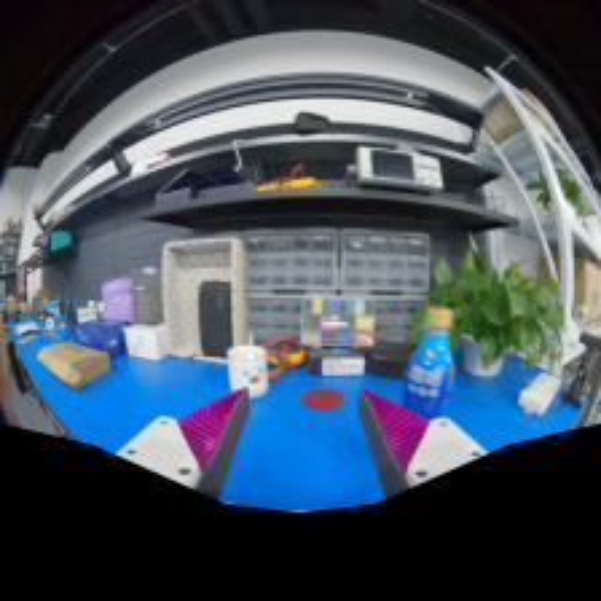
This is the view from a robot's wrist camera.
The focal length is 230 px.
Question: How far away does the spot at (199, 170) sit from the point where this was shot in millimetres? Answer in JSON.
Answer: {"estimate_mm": 717}

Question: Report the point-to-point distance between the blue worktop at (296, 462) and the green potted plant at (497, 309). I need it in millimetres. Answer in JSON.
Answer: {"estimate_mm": 445}

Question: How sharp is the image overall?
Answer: It is low in resolution and a bit soft, so small details and text are blurry.

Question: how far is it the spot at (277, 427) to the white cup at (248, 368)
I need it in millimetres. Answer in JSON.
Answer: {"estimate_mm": 129}

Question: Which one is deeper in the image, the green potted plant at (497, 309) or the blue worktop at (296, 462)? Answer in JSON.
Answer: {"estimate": "green potted plant"}

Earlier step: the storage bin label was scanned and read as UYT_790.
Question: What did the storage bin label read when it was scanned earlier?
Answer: UYT_790

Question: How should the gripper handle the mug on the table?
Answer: Grip it gently and keep it upright.

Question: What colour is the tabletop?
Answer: Bright blue

